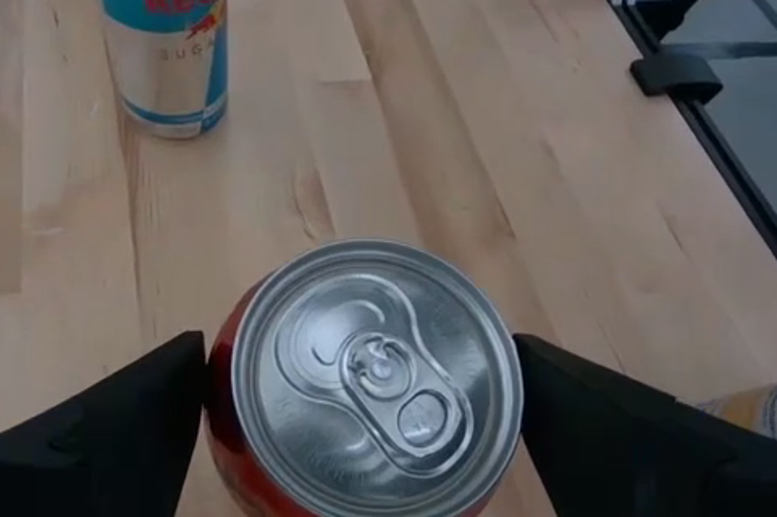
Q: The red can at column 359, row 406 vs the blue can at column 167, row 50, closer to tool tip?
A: The red can.
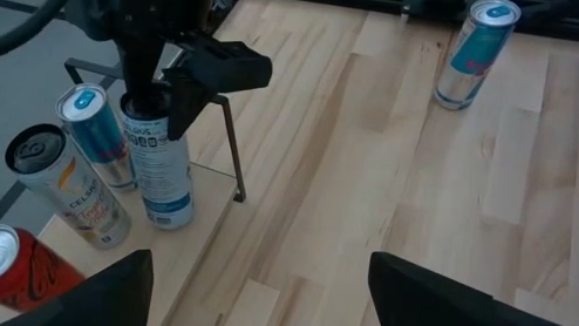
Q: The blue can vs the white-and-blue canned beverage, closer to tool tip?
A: The white-and-blue canned beverage.
